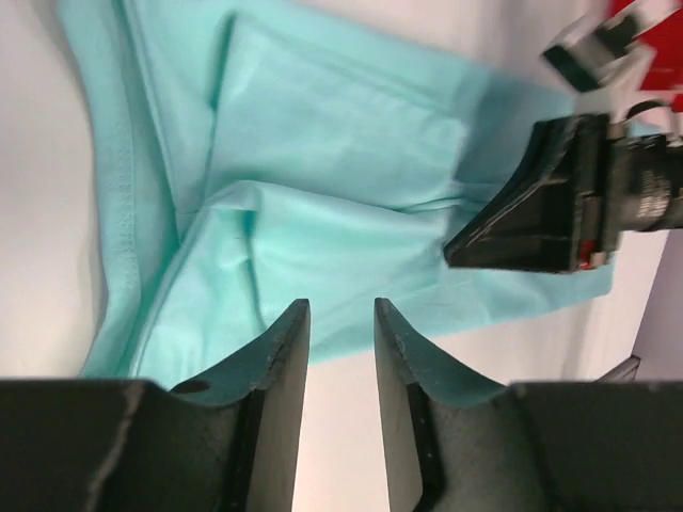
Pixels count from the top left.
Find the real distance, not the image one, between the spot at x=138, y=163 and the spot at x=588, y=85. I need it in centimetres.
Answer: Close to 27.6 centimetres.
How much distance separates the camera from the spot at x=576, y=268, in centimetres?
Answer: It's about 26.2 centimetres away.
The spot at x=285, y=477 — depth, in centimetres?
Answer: Roughly 9.0 centimetres.
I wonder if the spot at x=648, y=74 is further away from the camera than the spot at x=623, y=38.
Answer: Yes.
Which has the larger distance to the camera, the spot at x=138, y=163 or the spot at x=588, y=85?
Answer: That's the spot at x=588, y=85.
